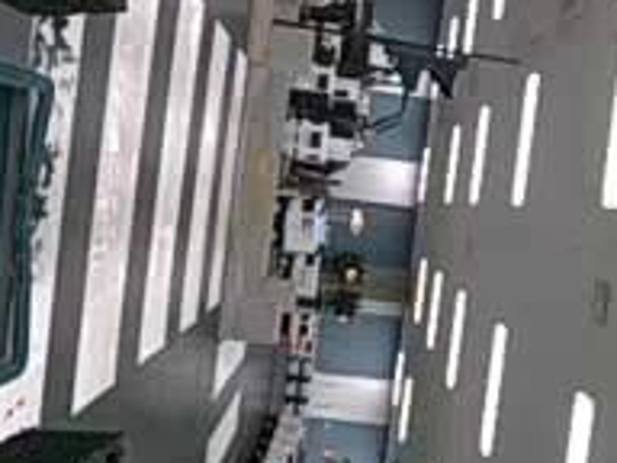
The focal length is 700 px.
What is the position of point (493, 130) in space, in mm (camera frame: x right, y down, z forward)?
(2186, -1195, 8012)

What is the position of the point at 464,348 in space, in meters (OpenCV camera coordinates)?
(1.873, 1.402, 8.189)

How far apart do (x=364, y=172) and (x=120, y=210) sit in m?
11.687

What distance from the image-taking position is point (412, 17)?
14540 mm

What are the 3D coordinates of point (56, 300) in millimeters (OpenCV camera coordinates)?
(-984, 273, 2889)

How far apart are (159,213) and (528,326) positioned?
126.70 inches

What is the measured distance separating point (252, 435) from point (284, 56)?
624.9cm

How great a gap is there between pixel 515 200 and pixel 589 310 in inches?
95.23

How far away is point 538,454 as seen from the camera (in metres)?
4.983

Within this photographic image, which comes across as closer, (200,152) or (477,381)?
(200,152)

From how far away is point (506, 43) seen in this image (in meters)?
7.891

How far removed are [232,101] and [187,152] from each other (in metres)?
1.474

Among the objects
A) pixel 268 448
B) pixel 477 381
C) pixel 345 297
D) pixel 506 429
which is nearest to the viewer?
pixel 506 429

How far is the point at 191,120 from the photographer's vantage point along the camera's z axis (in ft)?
15.332

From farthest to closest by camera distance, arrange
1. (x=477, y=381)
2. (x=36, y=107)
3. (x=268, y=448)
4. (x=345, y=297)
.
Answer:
(x=345, y=297) > (x=268, y=448) > (x=477, y=381) > (x=36, y=107)

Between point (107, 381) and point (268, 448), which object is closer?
point (107, 381)

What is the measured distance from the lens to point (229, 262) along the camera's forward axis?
675.6 centimetres

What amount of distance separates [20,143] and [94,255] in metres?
2.867

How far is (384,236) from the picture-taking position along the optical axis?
14.907 m

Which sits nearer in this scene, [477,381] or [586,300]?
[586,300]

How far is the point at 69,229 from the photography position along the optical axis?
9.552 ft

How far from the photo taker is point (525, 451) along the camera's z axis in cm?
529.7

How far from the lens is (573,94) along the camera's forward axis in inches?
203.00
